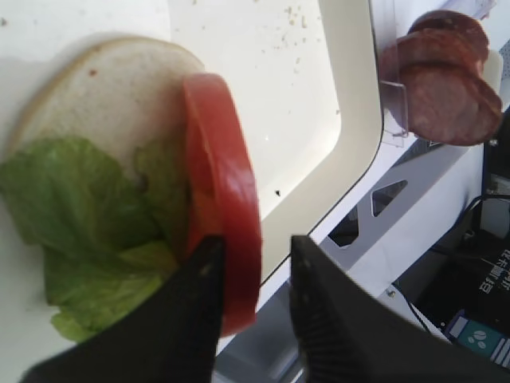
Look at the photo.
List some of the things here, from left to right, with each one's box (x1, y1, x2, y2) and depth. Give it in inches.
1. white tray: [0, 0, 382, 382], 8.3 in
2. green lettuce leaf: [0, 137, 160, 256], 4.6 in
3. round bread slice: [7, 38, 204, 178], 5.3 in
4. green lettuce leaf: [45, 242, 178, 342], 5.2 in
5. green lettuce leaf: [135, 136, 189, 257], 5.7 in
6. red tomato slice: [184, 73, 261, 336], 4.3 in
7. clear plastic container: [371, 0, 409, 147], 7.7 in
8. salami slice: [379, 29, 483, 81], 8.3 in
9. salami slice: [400, 64, 502, 146], 8.4 in
10. salami slice: [409, 10, 488, 62], 8.6 in

